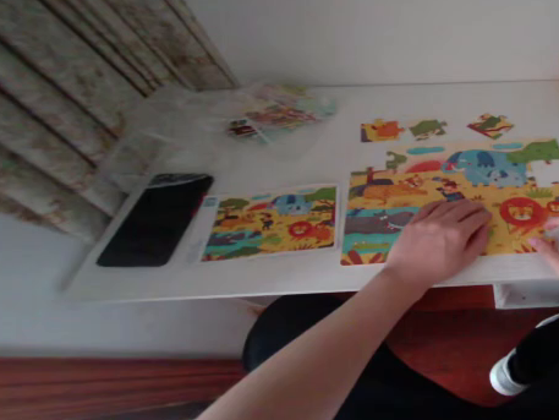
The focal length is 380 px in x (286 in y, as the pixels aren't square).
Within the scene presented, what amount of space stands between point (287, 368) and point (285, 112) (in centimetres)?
46.5

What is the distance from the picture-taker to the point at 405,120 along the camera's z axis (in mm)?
588

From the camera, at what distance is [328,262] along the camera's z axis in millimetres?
500

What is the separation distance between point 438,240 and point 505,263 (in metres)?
0.10

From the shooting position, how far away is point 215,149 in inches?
25.62

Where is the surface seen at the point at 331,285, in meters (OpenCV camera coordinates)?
(0.059, 0.115, 0.487)

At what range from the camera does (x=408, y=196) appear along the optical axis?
0.51m

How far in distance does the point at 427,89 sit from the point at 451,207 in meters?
0.34

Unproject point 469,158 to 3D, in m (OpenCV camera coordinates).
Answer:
(0.251, -0.089, 0.501)

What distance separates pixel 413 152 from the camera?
54.3 centimetres

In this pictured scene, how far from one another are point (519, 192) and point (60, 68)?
0.55 meters

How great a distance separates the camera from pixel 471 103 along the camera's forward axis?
56.3 cm

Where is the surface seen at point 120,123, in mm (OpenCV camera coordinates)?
(-190, -155, 621)

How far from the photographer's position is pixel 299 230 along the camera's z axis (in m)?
0.54

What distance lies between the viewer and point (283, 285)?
51.0 centimetres

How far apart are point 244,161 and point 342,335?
36.8 cm

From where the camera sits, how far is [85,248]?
637 millimetres
